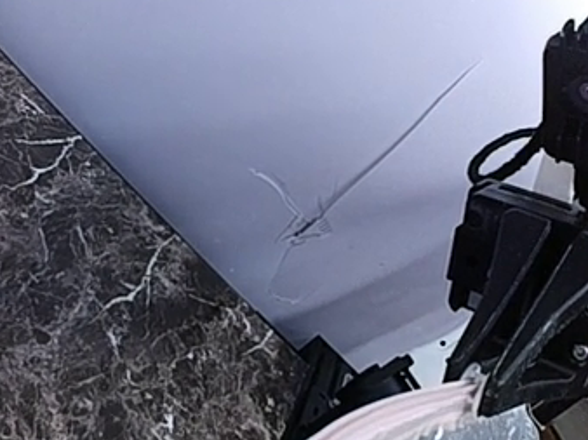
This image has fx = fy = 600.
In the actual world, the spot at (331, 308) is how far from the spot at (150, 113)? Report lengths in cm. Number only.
35.6
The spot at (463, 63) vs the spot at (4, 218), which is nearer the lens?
spot at (4, 218)
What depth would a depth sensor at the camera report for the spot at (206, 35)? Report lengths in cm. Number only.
72.6
